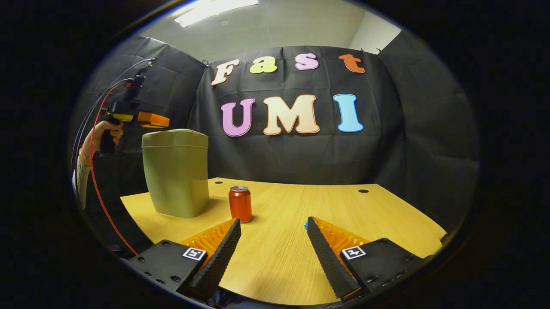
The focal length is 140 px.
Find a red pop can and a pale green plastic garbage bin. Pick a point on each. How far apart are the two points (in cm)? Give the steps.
Red pop can: pixel (240, 204), depth: about 34.0 cm
Pale green plastic garbage bin: pixel (175, 171), depth: about 32.6 cm
Gap in the image plane: about 21.1 cm
Depth gap = 34.0 - 32.6 = 1.4 cm
Total distance = sqrt(gap in the image plane^2 + depth gap^2) = sqrt(21.1^2 + 1.4^2) = 21.1 cm
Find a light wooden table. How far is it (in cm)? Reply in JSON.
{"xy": [386, 214], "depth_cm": 32.0}
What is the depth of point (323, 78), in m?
0.709
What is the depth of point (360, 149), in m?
0.709
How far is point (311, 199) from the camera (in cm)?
55.2
